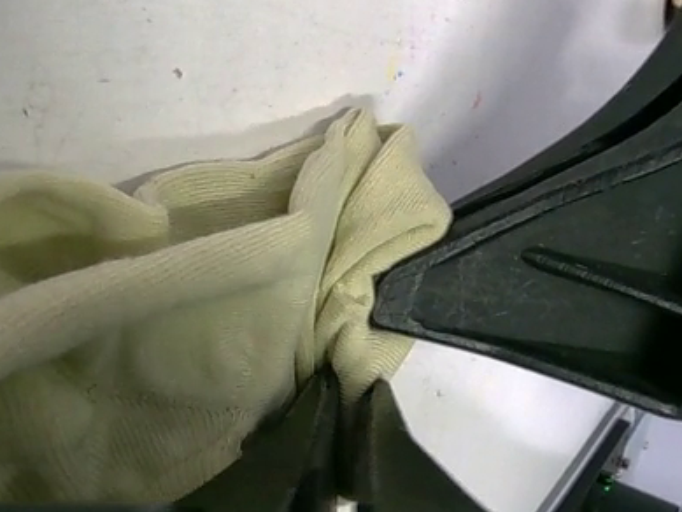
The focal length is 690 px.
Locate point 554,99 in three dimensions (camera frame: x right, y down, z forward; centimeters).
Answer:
(7.5, -5.5, 24.1)

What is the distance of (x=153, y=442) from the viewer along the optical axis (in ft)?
0.376

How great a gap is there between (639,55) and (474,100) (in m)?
0.164

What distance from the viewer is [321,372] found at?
14.2cm

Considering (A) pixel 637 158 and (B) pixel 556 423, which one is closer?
(A) pixel 637 158

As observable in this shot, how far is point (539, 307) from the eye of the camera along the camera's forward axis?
0.148m

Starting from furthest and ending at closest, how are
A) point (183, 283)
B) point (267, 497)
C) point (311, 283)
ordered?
point (311, 283) > point (183, 283) > point (267, 497)

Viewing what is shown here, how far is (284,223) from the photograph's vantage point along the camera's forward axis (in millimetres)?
117

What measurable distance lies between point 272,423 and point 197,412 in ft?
0.067

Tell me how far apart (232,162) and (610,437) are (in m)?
0.471

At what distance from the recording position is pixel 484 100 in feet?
0.644

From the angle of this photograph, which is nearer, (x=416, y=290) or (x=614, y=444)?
(x=416, y=290)

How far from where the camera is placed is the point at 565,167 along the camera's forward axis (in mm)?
150

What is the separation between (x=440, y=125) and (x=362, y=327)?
66 mm

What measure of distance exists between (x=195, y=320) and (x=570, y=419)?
34.3 cm

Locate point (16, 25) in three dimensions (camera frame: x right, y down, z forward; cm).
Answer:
(-3.9, -2.8, 8.8)

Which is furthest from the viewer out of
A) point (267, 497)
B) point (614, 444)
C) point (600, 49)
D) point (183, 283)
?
point (614, 444)

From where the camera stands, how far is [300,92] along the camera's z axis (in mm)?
133

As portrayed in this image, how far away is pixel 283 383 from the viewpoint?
133 mm

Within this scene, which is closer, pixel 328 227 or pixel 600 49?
pixel 328 227

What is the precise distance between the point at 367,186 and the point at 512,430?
0.205 meters

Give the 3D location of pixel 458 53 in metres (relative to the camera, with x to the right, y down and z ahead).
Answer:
(0.030, -0.051, 0.177)

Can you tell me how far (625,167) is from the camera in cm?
13.8
